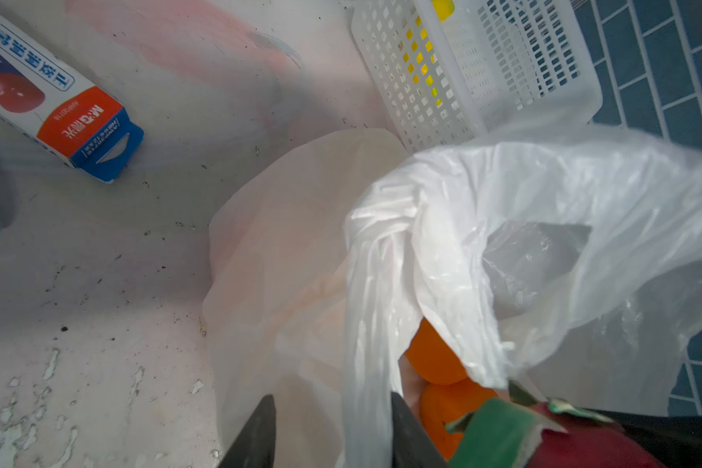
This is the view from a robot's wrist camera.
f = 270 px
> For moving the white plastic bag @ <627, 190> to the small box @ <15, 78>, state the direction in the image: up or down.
Up
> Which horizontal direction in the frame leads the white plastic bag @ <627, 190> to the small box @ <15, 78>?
Left
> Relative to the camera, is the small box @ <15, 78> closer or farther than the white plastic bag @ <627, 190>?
Farther
